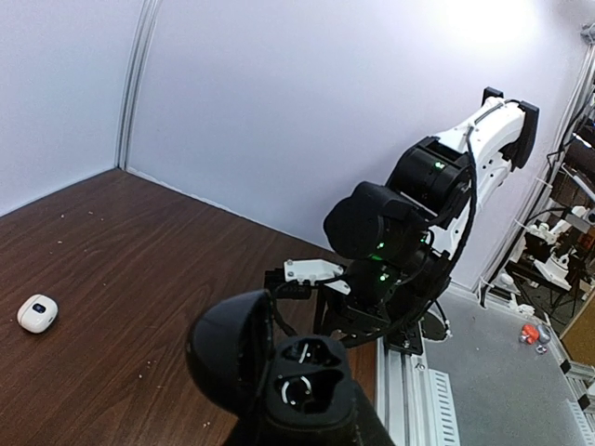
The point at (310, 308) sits 19.5 inches from the camera.
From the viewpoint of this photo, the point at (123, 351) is 12.0 inches away.
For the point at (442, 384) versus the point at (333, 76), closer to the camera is the point at (442, 384).
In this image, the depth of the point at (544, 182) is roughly 22.1 inches.
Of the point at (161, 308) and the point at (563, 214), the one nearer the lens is the point at (161, 308).
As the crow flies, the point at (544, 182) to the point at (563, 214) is 4.5 inches.
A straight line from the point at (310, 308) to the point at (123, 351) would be 11.5 inches long.
